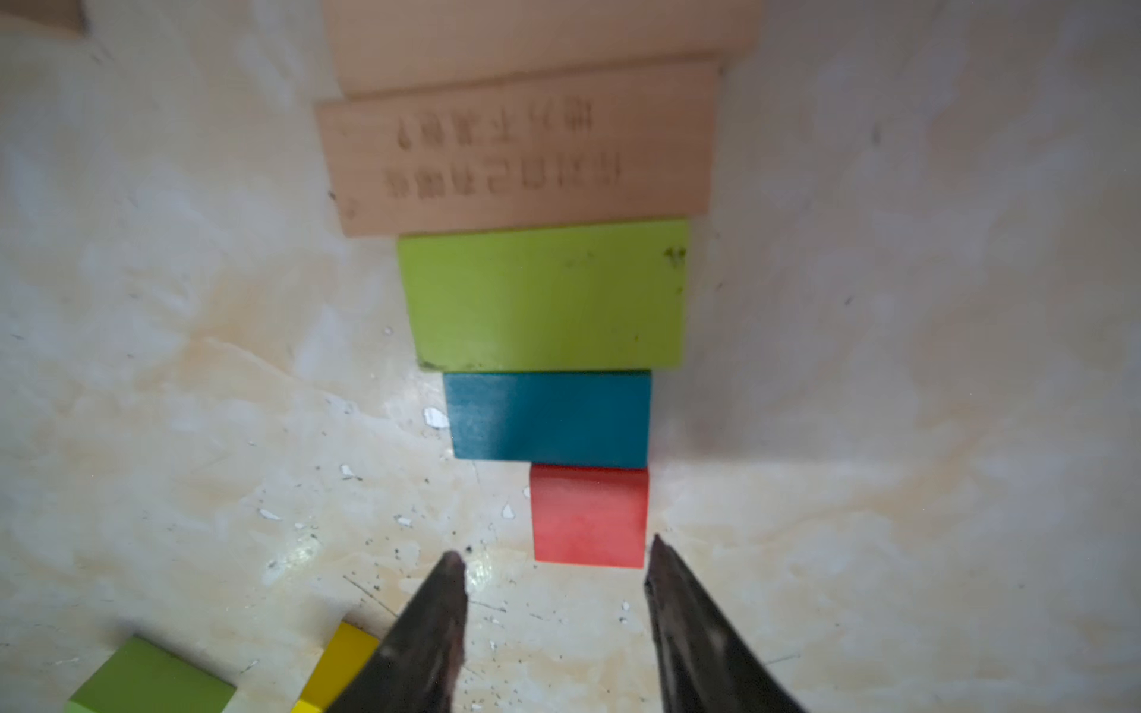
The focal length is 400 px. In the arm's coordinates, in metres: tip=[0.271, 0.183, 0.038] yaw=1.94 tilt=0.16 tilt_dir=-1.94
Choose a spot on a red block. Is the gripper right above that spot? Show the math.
Red block: pixel (590, 516)
Where the gripper would land: (566, 527)
Offset right in the image ≈ 0.006 m
Offset up in the image ≈ 0.005 m
Image right, in the arm's axes = (cos(yaw), sin(yaw)) = (cos(1.94), sin(1.94)) = (-0.361, 0.933)
Image up, in the arm's axes = (-sin(yaw), cos(yaw)) = (-0.933, -0.361)
Move = offset right × image right + offset up × image up = 0.006 × (-0.361, 0.933) + 0.005 × (-0.933, -0.361) = (-0.007, 0.004) m
Target = tip + move = (0.271, 0.183) + (-0.007, 0.004) = (0.264, 0.187) m
Length of the move = √((-0.007)² + 0.004²) = 0.008 m
Lined up (within 0.02 m)? 0.008 < 0.02, so yes
